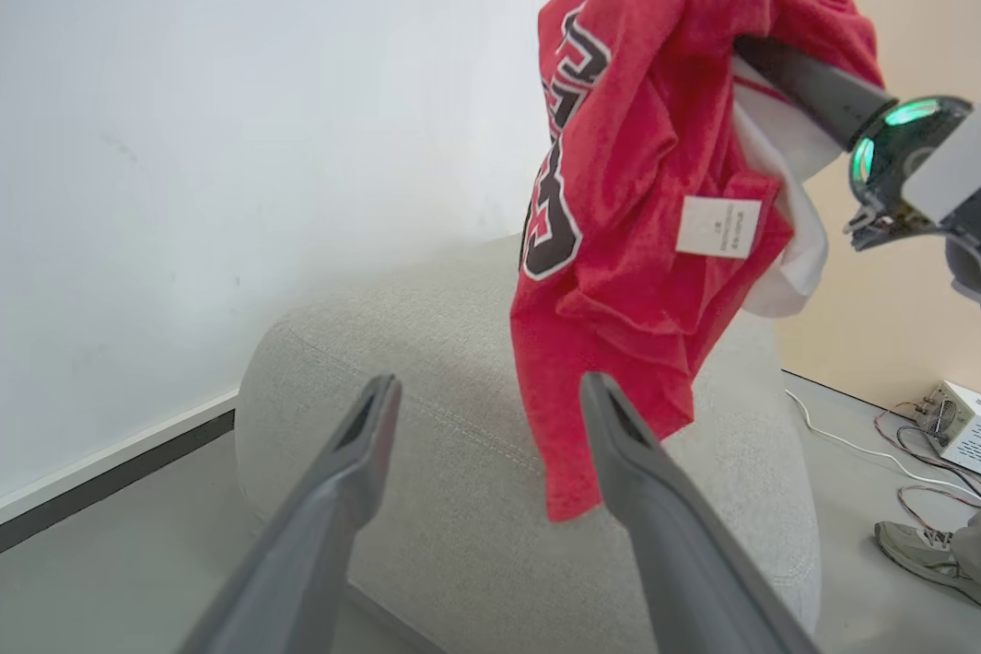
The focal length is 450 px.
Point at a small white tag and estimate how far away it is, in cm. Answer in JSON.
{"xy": [718, 226], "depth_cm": 19.5}
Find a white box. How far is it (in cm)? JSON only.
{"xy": [980, 433], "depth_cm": 115.9}
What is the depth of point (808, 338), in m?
1.457
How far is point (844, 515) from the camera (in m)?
0.904
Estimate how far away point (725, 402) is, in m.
0.435
